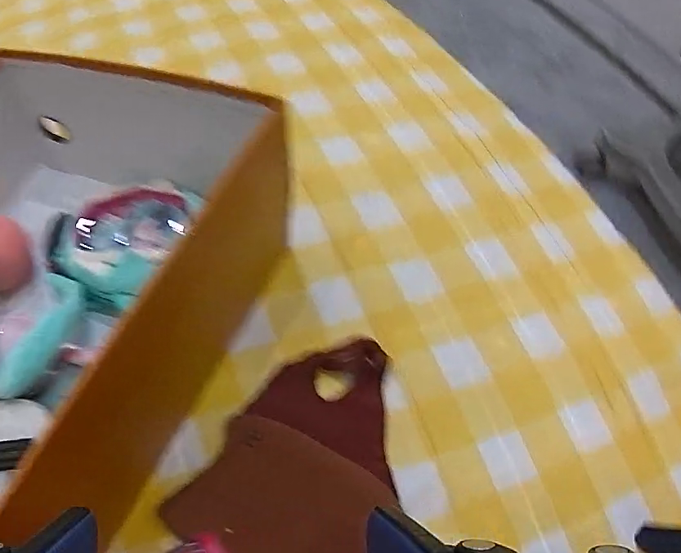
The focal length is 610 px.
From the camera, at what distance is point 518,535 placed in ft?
0.948

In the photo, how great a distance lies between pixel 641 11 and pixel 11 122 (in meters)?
1.640

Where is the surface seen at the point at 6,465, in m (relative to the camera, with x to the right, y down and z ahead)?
(-0.163, 0.090, 0.257)

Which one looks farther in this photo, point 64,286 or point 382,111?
point 382,111

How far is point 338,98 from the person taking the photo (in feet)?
1.609

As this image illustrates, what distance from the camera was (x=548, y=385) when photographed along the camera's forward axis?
344 millimetres

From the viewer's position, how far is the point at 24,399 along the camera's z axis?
270 millimetres

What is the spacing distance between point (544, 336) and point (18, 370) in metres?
0.301

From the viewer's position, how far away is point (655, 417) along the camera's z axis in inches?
13.20

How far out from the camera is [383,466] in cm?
30.4

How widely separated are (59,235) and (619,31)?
5.273ft

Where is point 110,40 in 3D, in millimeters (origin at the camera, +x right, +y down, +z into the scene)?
(-214, -242, 543)

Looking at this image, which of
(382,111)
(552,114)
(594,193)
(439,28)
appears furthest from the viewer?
(439,28)

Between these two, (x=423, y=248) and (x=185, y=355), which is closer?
(x=185, y=355)

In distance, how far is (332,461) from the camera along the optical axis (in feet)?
0.992

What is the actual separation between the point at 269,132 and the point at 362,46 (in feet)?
0.974

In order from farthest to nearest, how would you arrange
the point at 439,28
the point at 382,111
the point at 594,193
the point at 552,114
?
the point at 439,28 → the point at 552,114 → the point at 594,193 → the point at 382,111

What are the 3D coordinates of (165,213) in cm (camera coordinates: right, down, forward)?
(-10.9, -4.1, 37.3)

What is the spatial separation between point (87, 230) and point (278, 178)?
0.433 ft

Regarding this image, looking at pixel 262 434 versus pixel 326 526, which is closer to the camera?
pixel 326 526

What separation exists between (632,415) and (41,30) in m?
0.640

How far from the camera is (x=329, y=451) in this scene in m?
0.306

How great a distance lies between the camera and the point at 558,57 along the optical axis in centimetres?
132.5
